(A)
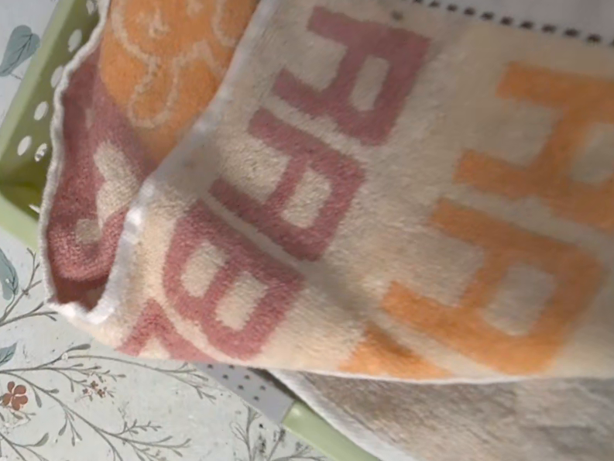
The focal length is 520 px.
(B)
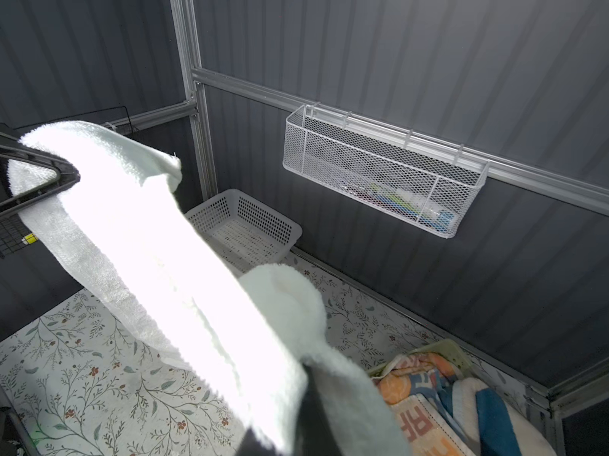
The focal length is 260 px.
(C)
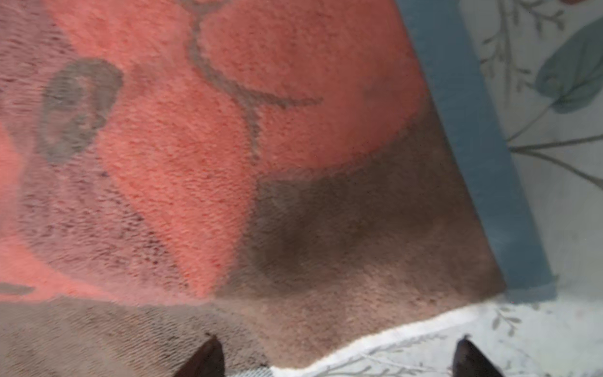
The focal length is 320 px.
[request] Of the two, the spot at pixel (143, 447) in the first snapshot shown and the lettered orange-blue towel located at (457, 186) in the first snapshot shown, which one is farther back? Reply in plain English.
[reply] The spot at pixel (143, 447) in the first snapshot shown lies farther out.
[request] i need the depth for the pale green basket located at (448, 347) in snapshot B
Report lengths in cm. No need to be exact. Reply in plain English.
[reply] I'd estimate 63 centimetres.
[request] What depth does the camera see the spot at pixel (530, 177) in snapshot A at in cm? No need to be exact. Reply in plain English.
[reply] Roughly 17 centimetres from the viewpoint.
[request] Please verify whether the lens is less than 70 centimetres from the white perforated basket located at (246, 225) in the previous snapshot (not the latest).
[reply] no
